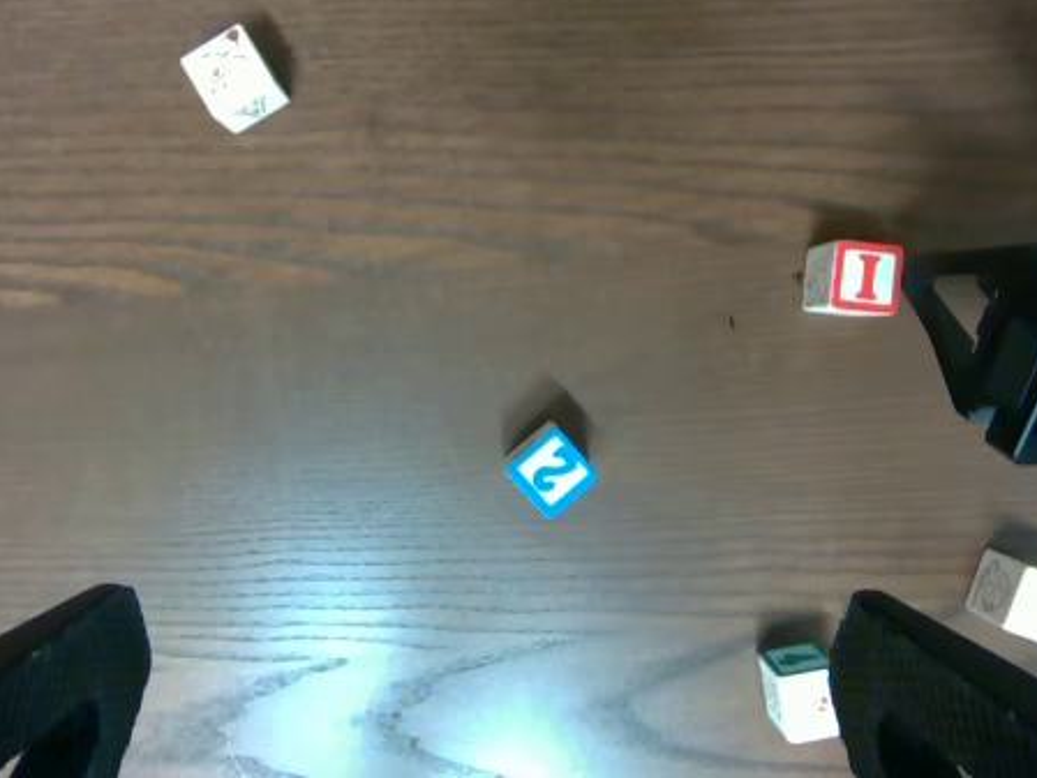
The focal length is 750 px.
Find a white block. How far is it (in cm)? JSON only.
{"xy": [232, 77], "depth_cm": 31.9}
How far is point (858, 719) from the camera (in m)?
0.089
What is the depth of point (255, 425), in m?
0.355
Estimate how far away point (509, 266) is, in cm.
35.2
